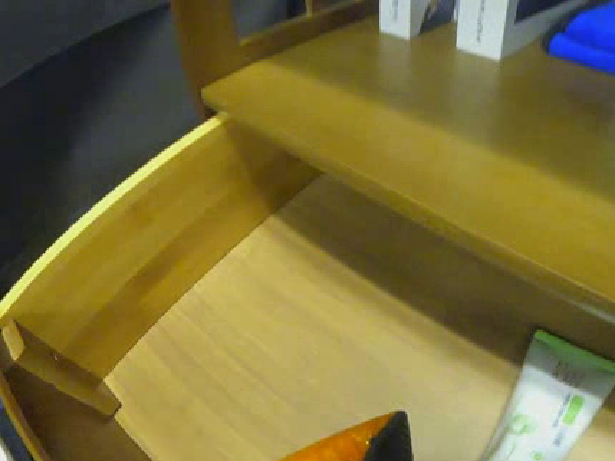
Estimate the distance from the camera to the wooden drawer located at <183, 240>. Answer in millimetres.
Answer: 322 mm
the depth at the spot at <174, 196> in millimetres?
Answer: 301 mm
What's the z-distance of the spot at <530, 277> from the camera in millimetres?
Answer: 157 mm
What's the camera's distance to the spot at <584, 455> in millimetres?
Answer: 187 mm
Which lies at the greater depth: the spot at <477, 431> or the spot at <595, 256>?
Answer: The spot at <477, 431>
